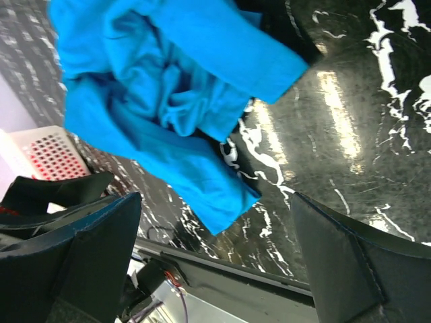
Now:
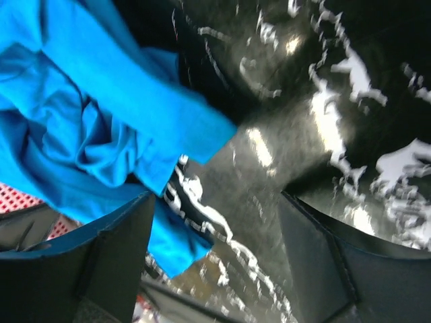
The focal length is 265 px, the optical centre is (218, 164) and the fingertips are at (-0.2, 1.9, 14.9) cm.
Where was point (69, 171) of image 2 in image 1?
[147, 123]
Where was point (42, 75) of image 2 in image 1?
[141, 37]
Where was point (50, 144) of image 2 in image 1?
[133, 100]
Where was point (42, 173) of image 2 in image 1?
[124, 124]
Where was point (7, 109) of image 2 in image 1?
[97, 72]
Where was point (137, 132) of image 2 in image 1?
[213, 82]
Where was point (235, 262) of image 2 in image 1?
[281, 209]
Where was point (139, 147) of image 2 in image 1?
[212, 98]
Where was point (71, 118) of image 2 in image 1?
[154, 77]
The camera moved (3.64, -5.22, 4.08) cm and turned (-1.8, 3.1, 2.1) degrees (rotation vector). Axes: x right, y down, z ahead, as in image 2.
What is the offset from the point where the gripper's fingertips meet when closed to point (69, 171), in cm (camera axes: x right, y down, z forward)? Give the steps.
In image 1: (147, 123)
Lens distortion: small
With the camera's turn undone = (147, 123) rotated by (1.8, -3.1, -2.1) degrees = (129, 117)
Parallax in x = 129 - 69 = 60 px
Pixels from centre = 129 - 218 = -89 px
Depth = (focal length × move right - pixels from centre × move ahead) / parallax = (265 × 3.64 - (-89) × 4.08) / 60 = (964.6 - (-363.12)) / 60 = 1327.72 / 60 = 22.1 cm
Right of the camera = (x - centre x) × depth / focal length = (69 - 218) × 22.1 / 265 = -12.4 cm
Down from the camera = (y - centre y) × depth / focal length = (171 - 164) × 22.1 / 265 = 0.6 cm
From the fingertips = (right, down, depth) - fingertips = (-12.4, 0.6, 22.1) - (-0.2, 1.9, 14.9) = (-12.2, -1.3, 7.2) cm
If I closed now, would that point be between the fingertips? no
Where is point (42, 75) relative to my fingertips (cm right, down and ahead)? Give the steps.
In image 1: (141, 37)
Lens distortion: small
With the camera's turn undone = (141, 37) rotated by (1.8, -3.1, -2.1) degrees = (119, 27)
Parallax in x = 119 - 42 = 77 px
Pixels from centre = 119 - 218 = -99 px
Depth = (focal length × move right - pixels from centre × move ahead) / parallax = (265 × 3.64 - (-99) × 4.08) / 77 = (964.6 - (-403.92)) / 77 = 1368.52 / 77 = 17.8 cm
Right of the camera ≈ -12.0 cm
Down from the camera ≈ -6.1 cm
From the fingertips = (right, down, depth) - fingertips = (-12.0, -6.1, 17.8) - (-0.2, 1.9, 14.9) = (-11.8, -8.0, 2.9) cm
If I closed now, would that point be between the fingertips? no
